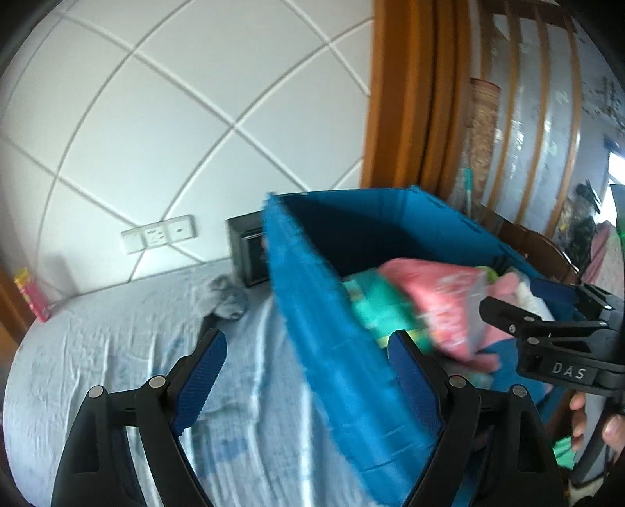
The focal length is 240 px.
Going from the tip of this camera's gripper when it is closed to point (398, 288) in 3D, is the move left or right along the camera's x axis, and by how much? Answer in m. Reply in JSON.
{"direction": "right", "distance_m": 0.080}

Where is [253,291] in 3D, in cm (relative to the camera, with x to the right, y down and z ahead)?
(-15.2, 7.1, 65.0)

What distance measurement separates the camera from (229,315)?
54.3cm

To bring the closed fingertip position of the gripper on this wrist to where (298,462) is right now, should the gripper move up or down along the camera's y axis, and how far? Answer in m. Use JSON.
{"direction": "down", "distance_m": 0.298}

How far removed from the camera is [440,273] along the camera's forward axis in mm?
190

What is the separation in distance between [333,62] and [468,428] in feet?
2.757

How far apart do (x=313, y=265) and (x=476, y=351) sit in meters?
0.201

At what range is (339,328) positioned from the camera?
21.5 centimetres

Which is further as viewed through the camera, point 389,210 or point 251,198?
point 251,198

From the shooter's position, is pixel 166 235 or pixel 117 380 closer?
pixel 117 380

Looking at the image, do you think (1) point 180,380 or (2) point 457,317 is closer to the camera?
(1) point 180,380

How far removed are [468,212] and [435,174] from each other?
0.342 meters

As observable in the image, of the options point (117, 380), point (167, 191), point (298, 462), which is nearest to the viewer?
point (298, 462)

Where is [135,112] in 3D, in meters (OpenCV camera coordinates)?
(-0.452, -0.400, 0.410)

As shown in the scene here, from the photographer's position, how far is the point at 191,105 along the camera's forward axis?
47.9 centimetres

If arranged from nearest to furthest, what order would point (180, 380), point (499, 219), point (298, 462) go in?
point (180, 380) < point (298, 462) < point (499, 219)

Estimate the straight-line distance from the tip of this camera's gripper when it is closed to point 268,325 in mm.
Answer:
452

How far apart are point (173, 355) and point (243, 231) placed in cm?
34.0

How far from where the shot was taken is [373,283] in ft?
0.681

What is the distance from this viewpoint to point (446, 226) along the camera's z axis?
0.475 m

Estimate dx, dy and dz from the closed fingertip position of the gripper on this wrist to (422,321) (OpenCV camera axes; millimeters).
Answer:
(94, 12, 52)

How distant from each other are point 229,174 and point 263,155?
0.113m

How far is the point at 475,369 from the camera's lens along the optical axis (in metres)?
0.174

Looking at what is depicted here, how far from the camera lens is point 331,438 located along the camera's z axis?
34.3cm

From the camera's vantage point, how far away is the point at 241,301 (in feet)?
1.855

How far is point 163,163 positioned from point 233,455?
70.1 centimetres

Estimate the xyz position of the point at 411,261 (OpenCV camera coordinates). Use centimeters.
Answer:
(10.2, -0.4, 22.7)
